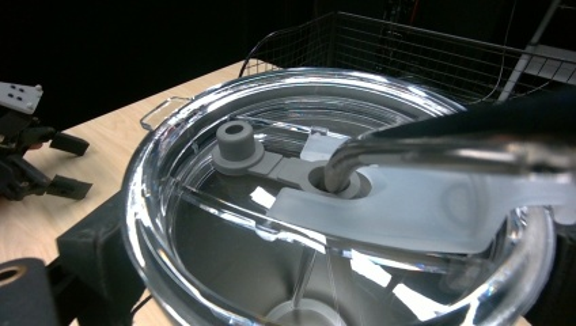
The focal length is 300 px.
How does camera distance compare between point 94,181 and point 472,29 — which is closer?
point 94,181

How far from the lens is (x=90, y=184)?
0.36 metres

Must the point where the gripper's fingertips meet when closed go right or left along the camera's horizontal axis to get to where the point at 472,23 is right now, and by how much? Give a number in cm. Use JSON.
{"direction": "right", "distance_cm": 97.7}

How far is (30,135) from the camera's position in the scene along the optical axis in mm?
360

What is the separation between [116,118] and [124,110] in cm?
2.7

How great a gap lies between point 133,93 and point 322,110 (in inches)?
51.31

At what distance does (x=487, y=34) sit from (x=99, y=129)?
183.1 centimetres

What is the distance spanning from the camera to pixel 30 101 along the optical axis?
0.31 metres

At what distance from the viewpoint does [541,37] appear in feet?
4.95

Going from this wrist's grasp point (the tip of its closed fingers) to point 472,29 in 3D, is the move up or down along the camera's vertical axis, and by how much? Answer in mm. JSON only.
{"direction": "up", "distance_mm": 730}

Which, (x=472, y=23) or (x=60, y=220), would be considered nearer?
(x=60, y=220)

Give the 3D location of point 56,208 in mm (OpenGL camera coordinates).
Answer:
(-275, -53, -349)

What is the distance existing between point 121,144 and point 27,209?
5.56 inches

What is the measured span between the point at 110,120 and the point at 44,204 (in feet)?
0.61

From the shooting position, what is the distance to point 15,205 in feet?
1.15

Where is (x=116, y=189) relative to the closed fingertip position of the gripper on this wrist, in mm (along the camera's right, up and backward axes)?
(-230, -25, -267)

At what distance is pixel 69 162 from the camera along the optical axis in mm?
413

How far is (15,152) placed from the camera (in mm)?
325

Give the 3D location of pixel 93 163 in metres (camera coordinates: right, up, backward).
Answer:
(-0.273, 0.000, -0.413)

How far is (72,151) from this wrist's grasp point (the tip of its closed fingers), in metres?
0.43

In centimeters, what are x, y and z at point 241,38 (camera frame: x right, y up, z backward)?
(-24.8, 68.1, -159.9)

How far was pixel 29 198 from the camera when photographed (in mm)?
358

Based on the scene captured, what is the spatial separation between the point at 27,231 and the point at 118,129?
0.20m

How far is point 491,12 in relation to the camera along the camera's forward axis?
1.48m
